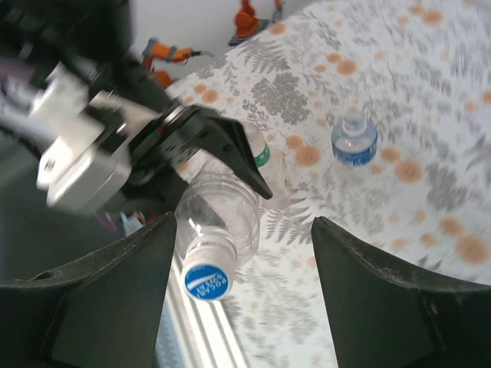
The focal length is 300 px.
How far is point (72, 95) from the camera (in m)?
0.140
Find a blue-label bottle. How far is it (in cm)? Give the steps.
Position in the image: (354, 141)
Opposite edges: (331, 139), (377, 139)
Apparent size = 377 - 331 = 46 px
Physical size: about 6.1 cm
Depth = focal length * physical size / apparent size = 300 * 6.1 / 46 = 39.8 cm
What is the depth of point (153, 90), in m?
0.235
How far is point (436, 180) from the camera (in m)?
0.487
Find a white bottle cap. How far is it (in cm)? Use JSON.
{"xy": [208, 280], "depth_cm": 16.8}
